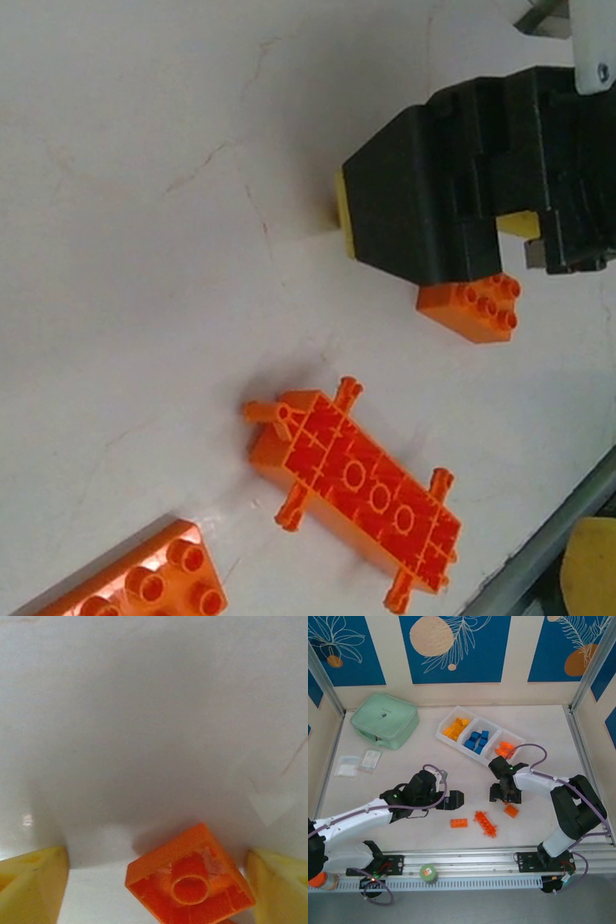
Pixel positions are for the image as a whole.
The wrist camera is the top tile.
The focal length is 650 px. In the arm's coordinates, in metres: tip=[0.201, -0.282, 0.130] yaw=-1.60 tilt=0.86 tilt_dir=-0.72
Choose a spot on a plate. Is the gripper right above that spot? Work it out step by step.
Plate: at (122, 613)
Where the gripper would land: (1, 496)
Offset right in the picture ≈ 0.033 m
Offset up in the picture ≈ -0.034 m
Picture right, in the arm's axes = (cos(yaw), sin(yaw)) = (cos(-1.60), sin(-1.60)) = (-0.029, -1.000)
Picture up, in the arm's axes = (-sin(yaw), cos(yaw)) = (1.000, -0.029)
Move = offset right × picture right + offset up × picture up = 0.033 × (-0.029, -1.000) + (-0.034) × (1.000, -0.029) = (-0.035, -0.032) m
New position = tip + move = (0.201, -0.282) + (-0.035, -0.032) = (0.166, -0.314) m
Distance to move = √((-0.035)² + (-0.032)²) = 0.047 m
Lined up (within 0.02 m)? 0.047 ≥ 0.02, so no
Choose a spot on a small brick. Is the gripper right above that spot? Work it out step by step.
Small brick: at (470, 304)
Where the gripper would land: (1, 496)
Offset right in the picture ≈ 0.193 m
Offset up in the picture ≈ 0.072 m
Picture right, in the arm's axes = (cos(yaw), sin(yaw)) = (cos(-1.60), sin(-1.60)) = (-0.029, -1.000)
Picture up, in the arm's axes = (-sin(yaw), cos(yaw)) = (1.000, -0.029)
Move = offset right × picture right + offset up × picture up = 0.193 × (-0.029, -1.000) + 0.072 × (1.000, -0.029) = (0.066, -0.195) m
New position = tip + move = (0.201, -0.282) + (0.066, -0.195) = (0.267, -0.477) m
Distance to move = √(0.066² + (-0.195)²) = 0.206 m
Lined up (within 0.02 m)? 0.206 ≥ 0.02, so no
